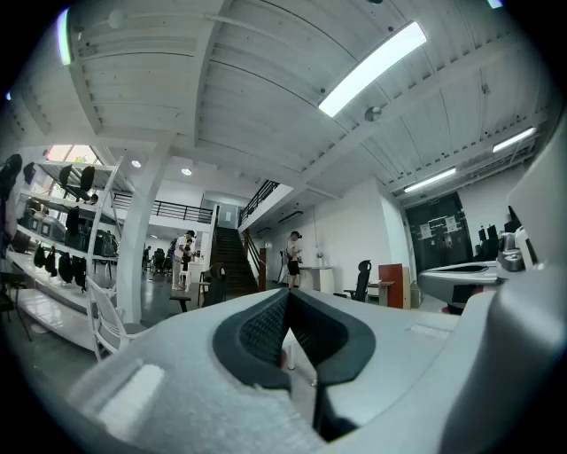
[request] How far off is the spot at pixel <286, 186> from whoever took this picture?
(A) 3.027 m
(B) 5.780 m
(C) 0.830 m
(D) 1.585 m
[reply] A
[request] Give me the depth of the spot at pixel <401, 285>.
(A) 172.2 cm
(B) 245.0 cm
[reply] A
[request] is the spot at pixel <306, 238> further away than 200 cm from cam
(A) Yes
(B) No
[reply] A
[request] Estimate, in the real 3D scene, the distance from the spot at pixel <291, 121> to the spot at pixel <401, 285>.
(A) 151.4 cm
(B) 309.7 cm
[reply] B
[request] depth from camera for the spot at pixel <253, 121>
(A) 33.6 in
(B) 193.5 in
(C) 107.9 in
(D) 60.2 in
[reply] D
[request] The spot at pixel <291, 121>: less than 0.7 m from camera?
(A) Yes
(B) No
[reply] B
